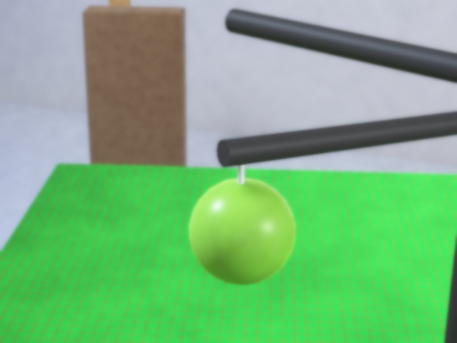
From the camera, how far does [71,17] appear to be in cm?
392.4

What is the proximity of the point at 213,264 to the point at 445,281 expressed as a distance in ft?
1.431

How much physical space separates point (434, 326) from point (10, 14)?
365.4 centimetres

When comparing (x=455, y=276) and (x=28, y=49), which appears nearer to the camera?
(x=455, y=276)

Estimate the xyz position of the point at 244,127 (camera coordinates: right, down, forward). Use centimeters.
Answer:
(6.8, -18.6, 378.1)

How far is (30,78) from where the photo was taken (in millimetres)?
4119

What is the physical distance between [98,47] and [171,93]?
0.542ft

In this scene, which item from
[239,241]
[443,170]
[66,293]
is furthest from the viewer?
[443,170]

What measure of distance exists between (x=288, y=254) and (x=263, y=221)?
0.067ft

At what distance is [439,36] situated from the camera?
3.339 metres

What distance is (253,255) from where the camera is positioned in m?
0.338

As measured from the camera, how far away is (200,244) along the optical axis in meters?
0.344

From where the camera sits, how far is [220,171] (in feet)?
3.158

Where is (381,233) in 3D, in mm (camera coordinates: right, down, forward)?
(141, 57, 821)

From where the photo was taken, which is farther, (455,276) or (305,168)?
(305,168)

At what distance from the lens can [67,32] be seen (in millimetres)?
3957

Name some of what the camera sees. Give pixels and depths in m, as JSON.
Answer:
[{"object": "ball", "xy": [242, 231], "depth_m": 0.336}]

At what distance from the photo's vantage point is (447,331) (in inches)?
17.45
